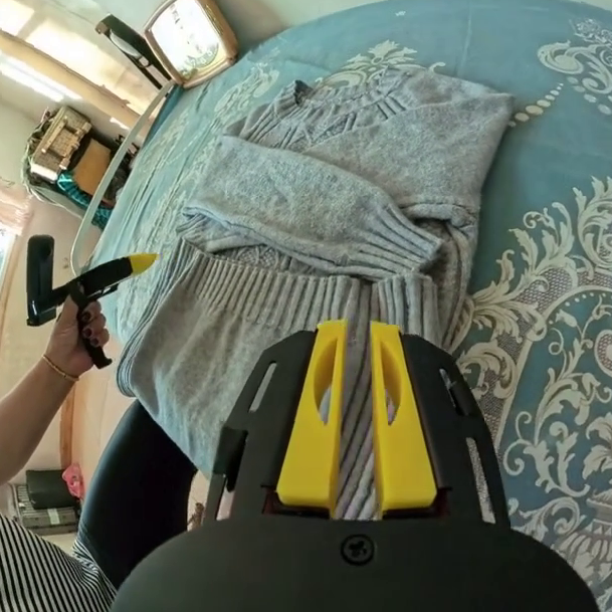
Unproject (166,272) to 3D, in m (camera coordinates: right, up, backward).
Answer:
(-0.236, 0.058, -0.450)

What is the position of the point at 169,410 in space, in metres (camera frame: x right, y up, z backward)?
(-0.191, -0.135, -0.349)

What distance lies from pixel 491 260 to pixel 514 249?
0.02 m

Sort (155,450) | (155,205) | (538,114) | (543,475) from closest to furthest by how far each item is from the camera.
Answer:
(543,475) → (538,114) → (155,450) → (155,205)

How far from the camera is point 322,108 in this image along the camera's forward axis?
40.2cm

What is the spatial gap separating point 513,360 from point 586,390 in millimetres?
67

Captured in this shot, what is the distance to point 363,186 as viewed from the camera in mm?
265

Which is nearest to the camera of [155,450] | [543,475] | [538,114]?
[543,475]

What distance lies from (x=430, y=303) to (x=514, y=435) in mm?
125

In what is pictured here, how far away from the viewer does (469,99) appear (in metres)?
0.24

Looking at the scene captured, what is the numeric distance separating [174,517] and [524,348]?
0.53m

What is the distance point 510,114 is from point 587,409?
0.31 metres

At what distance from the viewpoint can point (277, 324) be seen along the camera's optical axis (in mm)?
297

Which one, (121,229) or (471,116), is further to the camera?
(121,229)

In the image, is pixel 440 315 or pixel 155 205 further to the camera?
pixel 155 205

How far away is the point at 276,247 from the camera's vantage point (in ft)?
1.07

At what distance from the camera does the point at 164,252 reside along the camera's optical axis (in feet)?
1.83

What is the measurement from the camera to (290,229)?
1.029ft

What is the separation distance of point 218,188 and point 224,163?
65 millimetres

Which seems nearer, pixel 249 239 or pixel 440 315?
pixel 440 315

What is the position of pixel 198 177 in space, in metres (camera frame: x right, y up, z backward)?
(-0.245, 0.283, -0.579)

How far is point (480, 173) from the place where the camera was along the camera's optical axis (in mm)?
216

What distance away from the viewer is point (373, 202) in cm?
25.6
